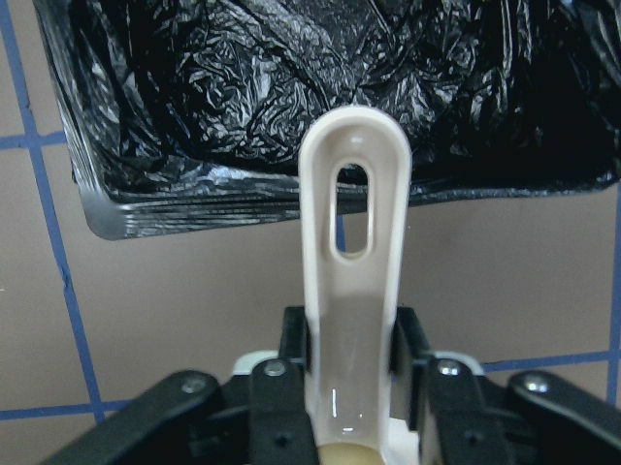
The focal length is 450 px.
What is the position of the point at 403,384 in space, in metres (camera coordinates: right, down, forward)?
(0.026, 0.045, 0.132)

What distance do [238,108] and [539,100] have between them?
22.1cm

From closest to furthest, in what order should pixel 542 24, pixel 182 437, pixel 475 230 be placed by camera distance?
pixel 182 437
pixel 542 24
pixel 475 230

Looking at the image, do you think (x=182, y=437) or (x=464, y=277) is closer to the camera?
(x=182, y=437)

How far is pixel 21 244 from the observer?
0.37m

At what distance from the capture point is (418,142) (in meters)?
0.34

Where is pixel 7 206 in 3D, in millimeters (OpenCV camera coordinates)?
(-254, -20, 369)

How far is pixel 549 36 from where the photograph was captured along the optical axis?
0.31 m

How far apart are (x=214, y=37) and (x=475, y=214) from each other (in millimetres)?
240

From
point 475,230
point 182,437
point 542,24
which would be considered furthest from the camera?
point 475,230

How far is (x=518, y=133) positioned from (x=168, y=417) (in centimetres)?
32.9

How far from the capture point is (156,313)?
1.216 feet

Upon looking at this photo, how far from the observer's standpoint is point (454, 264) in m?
0.37

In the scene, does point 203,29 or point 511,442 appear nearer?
point 511,442

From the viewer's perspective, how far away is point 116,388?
0.39 metres

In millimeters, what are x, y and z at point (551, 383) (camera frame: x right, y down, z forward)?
(55, 35, 103)

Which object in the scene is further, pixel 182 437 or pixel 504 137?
pixel 504 137

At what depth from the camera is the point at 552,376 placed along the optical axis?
10.5 cm

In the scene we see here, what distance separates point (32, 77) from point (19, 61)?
1.4cm

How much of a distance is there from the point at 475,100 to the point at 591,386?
271 mm

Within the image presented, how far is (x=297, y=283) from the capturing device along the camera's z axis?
1.218 ft

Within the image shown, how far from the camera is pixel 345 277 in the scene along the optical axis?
153mm

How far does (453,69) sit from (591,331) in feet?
0.82
